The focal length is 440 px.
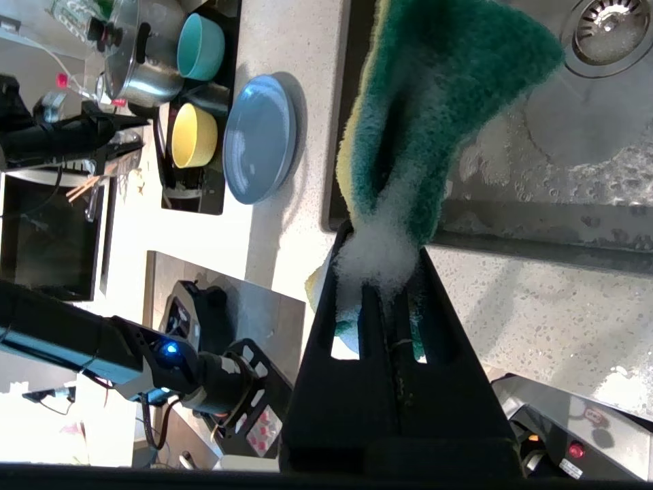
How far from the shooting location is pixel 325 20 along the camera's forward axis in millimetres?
610

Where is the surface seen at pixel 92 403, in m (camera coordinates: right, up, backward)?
(-0.843, -0.568, -1.588)

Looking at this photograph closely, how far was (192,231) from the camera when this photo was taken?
3.039 feet

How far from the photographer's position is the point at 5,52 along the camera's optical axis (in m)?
1.427

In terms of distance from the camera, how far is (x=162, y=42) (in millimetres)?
880

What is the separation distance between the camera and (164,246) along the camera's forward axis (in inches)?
40.99

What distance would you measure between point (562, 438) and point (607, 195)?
24.93 inches

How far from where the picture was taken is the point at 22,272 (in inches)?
51.28

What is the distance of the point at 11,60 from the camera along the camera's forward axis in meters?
1.434

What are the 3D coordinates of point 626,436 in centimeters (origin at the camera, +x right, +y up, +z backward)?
(57.4, -36.7, -82.7)

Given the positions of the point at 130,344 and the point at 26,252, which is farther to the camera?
the point at 26,252

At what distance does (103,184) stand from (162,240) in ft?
1.439

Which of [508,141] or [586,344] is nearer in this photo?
[586,344]

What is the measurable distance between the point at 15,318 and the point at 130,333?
134mm

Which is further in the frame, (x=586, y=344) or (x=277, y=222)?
(x=277, y=222)

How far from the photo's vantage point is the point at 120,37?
91.7cm

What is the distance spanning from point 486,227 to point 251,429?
469mm

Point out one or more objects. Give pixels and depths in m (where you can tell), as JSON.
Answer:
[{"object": "grey-blue plate", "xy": [258, 139], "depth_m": 0.736}, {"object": "foamy yellow-and-green sponge", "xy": [441, 88]}]
